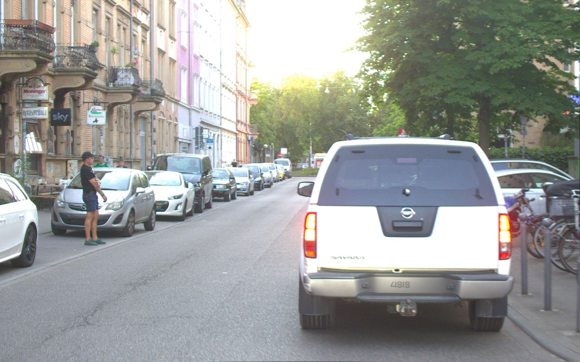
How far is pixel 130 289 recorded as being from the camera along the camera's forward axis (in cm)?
1244

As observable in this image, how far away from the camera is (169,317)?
10358 mm

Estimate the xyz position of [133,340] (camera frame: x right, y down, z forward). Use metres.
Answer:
(-1.33, 1.40, 8.95)

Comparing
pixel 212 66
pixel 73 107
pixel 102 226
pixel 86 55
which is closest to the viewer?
pixel 102 226

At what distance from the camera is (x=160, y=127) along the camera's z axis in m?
51.9

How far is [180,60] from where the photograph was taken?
58769mm

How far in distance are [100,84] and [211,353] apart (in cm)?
2776

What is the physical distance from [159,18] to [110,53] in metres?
11.2

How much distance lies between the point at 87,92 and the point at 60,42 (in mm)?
7644

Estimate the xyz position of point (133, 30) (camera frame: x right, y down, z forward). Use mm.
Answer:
(-6910, -6538, 46313)

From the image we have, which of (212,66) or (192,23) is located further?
(212,66)

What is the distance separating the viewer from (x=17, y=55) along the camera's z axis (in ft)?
92.4

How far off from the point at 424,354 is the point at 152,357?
2194mm

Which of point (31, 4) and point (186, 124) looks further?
point (186, 124)

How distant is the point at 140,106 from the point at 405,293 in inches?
1558

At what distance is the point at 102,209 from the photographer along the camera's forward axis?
1974 centimetres

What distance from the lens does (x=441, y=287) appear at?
8.38 metres

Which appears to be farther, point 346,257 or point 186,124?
point 186,124

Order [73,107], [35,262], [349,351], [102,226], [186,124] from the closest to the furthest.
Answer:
[349,351], [35,262], [102,226], [73,107], [186,124]

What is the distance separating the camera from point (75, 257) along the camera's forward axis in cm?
1667

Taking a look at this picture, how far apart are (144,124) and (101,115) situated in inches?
415

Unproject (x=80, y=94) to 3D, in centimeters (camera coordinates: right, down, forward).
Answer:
(-730, -288, 3636)

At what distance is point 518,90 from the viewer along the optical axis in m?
26.4
